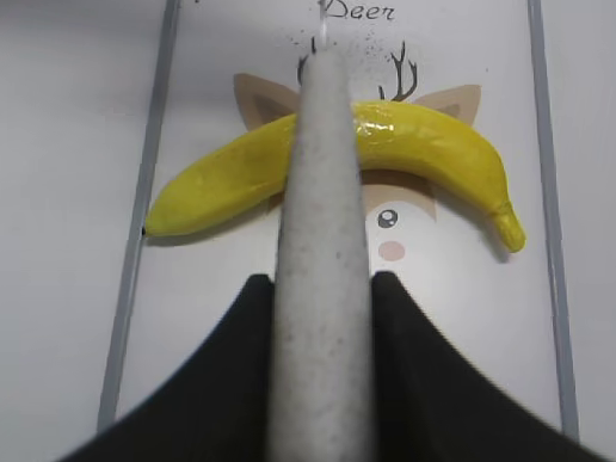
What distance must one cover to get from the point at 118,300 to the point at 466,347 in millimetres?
174

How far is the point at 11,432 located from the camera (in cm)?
29.0

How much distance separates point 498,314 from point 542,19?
0.580 feet

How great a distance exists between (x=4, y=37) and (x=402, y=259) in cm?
26.4

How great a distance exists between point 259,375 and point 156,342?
0.706ft

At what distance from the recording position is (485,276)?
0.297 metres

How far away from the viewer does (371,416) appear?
0.095 meters

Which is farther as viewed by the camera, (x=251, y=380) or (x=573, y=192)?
(x=573, y=192)

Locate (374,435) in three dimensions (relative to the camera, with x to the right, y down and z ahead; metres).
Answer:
(0.010, 0.032, 0.094)

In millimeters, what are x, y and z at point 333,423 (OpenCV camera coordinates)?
(4, 29, 90)

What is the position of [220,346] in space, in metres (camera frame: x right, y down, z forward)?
(-0.013, 0.018, 0.092)

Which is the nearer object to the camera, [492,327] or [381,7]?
[492,327]

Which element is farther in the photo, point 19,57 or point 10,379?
point 19,57

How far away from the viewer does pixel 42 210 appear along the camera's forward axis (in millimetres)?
318

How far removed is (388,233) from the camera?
304 millimetres

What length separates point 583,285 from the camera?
11.82 inches

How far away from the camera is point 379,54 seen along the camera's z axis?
33.2 cm

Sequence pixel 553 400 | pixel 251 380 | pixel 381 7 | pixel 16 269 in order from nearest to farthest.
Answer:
pixel 251 380 → pixel 553 400 → pixel 16 269 → pixel 381 7

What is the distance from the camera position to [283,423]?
0.093 m

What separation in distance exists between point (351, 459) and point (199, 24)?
30.4 centimetres

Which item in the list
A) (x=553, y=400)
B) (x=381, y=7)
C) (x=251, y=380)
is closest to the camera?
(x=251, y=380)

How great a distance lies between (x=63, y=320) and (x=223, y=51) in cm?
16.8

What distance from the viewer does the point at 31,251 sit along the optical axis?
1.025 feet
